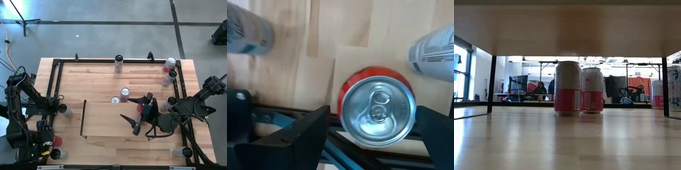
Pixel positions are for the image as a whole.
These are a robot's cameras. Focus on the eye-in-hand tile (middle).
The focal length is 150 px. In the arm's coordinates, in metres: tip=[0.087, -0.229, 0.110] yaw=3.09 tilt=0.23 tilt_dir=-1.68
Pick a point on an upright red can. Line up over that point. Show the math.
Upright red can: at (377, 111)
Spot straight below the gripper: (373, 109)
Error right in the image ~ 0.002 m
Error up in the image ~ -0.002 m
Image right, in the arm's axes = (cos(yaw), sin(yaw)) = (cos(3.09), sin(3.09)) = (-0.999, 0.052)
Image up, in the arm's axes = (-sin(yaw), cos(yaw)) = (-0.052, -0.999)
Move = error right * image right + error up * image up = 0.002 * (-0.999, 0.052) + (-0.002) * (-0.052, -0.999) = (-0.002, 0.002) m
Goal = tip + move = (0.087, -0.229) + (-0.002, 0.002) = (0.085, -0.227) m
Length of the move = sqrt((-0.002)**2 + 0.002**2) = 0.003 m
Lined up to begin with (within 0.02 m)? 0.003 < 0.02, so yes
